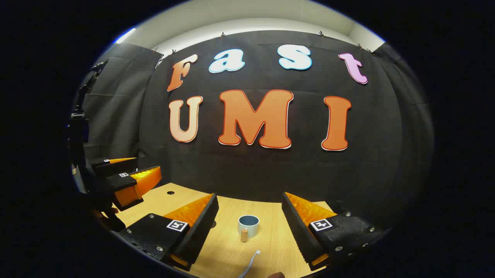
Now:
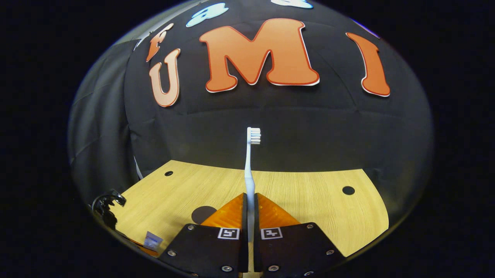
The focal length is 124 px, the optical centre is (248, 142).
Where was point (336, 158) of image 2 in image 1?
[297, 190]
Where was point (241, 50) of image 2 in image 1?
[246, 118]
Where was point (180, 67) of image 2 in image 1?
[200, 115]
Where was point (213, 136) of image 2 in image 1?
[216, 171]
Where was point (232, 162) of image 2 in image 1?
[226, 190]
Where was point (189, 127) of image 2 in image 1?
[197, 162]
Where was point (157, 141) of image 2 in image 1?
[160, 165]
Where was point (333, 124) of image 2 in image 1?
[295, 170]
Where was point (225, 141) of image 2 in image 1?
[224, 176]
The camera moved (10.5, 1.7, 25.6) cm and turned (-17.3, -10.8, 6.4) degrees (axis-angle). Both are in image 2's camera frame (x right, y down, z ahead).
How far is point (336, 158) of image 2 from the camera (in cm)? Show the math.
Match in image 1: (297, 190)
Lens distortion: too large to triangulate
Estimated depth: about 37.9 cm
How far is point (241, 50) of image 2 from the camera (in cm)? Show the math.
Match in image 1: (246, 118)
Lens distortion: too large to triangulate
Estimated depth: about 28.8 cm
